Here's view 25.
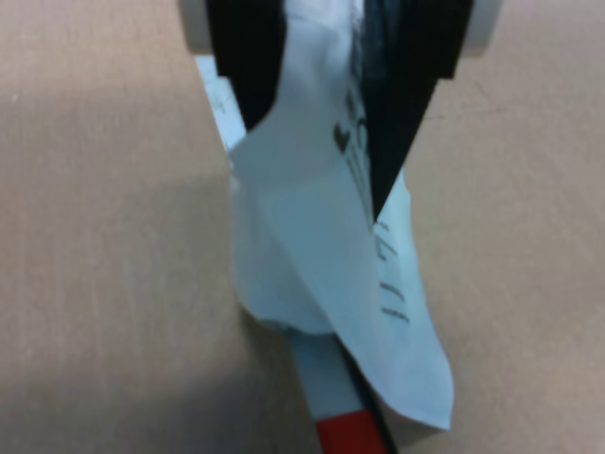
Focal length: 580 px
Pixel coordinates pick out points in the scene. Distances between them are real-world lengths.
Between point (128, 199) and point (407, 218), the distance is 0.06 metres.
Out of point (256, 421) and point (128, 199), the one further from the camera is point (128, 199).
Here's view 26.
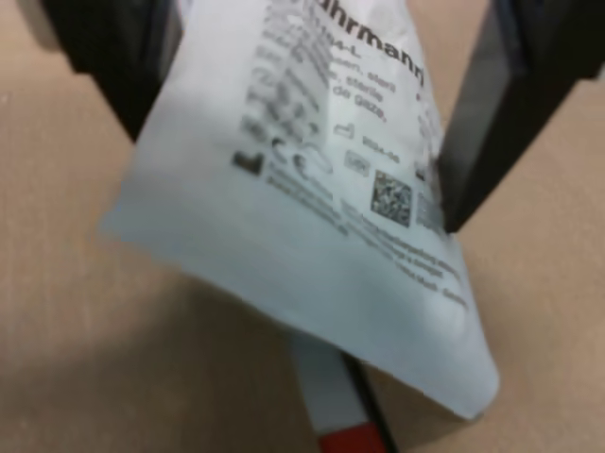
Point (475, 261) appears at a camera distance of 0.13 metres.
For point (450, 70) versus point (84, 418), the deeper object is point (450, 70).
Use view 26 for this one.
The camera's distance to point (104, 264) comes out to 0.12 metres.
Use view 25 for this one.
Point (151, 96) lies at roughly 0.16 metres from the camera.
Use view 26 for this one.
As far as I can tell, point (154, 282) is 0.12 metres from the camera.
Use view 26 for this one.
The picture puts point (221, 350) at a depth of 0.11 metres.
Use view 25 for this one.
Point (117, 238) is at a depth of 0.13 metres.
